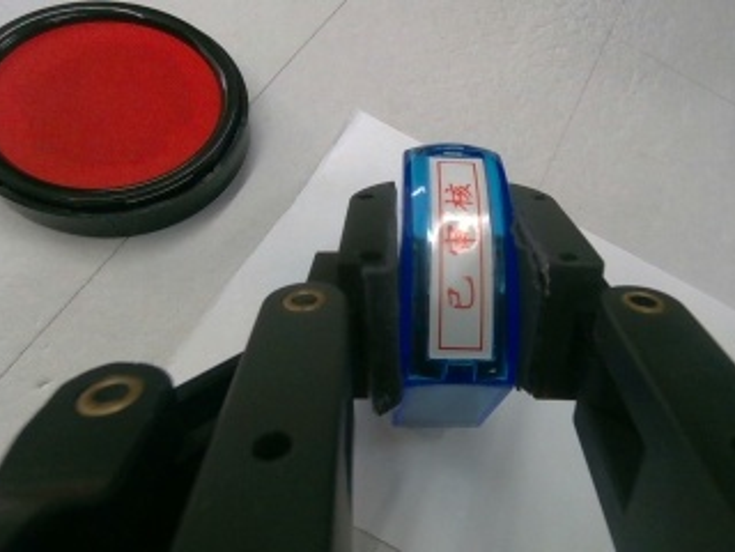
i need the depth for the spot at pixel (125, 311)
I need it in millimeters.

126 millimetres

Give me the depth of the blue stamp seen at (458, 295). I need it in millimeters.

90 millimetres

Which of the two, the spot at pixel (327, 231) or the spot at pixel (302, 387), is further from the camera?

the spot at pixel (327, 231)

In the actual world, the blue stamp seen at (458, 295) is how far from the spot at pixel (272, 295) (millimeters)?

33 millimetres

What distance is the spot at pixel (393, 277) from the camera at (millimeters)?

81 millimetres

